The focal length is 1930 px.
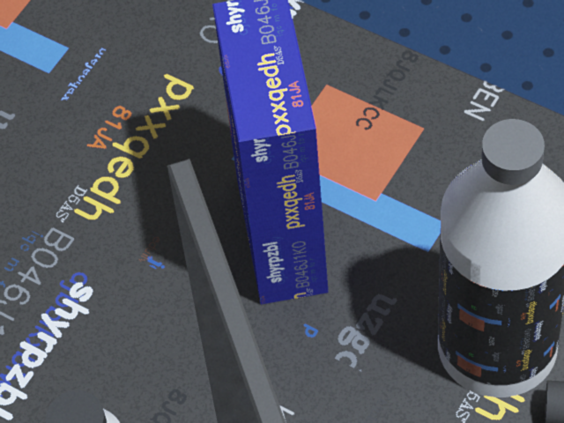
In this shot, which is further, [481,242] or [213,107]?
[213,107]

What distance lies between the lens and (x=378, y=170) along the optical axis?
1.177m

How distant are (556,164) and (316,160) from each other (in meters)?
0.217

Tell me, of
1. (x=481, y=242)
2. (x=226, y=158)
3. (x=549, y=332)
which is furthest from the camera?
(x=226, y=158)

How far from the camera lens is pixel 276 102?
998mm

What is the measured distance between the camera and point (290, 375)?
1.106m

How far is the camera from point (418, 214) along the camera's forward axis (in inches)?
45.61

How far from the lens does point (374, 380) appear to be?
1101mm

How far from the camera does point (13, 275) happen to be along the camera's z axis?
115.2 cm

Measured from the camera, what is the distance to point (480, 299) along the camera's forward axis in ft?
3.286

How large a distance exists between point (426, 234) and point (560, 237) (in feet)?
0.612

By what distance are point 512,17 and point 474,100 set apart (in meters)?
0.899

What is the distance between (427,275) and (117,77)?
243 mm

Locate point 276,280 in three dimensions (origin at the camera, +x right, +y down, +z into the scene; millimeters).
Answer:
(-3, 40, 1111)

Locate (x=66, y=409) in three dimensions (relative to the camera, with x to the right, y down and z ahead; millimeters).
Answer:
(-111, 101, 989)

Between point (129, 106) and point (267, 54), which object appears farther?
point (129, 106)

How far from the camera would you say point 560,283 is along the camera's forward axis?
101.0cm
